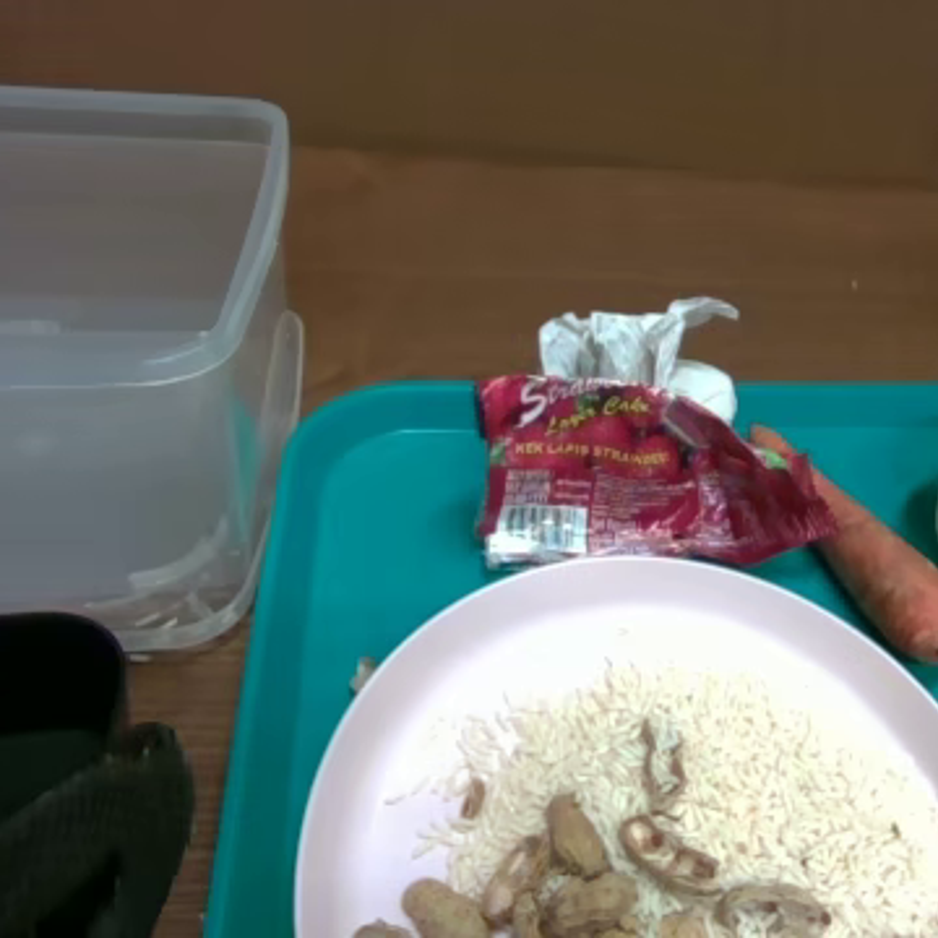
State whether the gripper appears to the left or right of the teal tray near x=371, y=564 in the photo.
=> Right.
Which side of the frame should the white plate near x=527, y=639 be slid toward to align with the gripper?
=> Right.
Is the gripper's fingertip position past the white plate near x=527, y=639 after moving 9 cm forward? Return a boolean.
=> False
